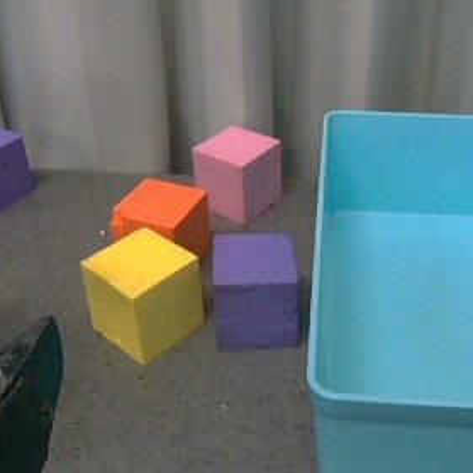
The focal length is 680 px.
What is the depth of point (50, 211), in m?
0.651
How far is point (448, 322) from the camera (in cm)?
50.6
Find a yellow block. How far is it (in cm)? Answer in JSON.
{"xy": [143, 282], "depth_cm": 45.2}
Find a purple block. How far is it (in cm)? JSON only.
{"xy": [256, 278], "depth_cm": 45.6}
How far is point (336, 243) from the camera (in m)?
0.600
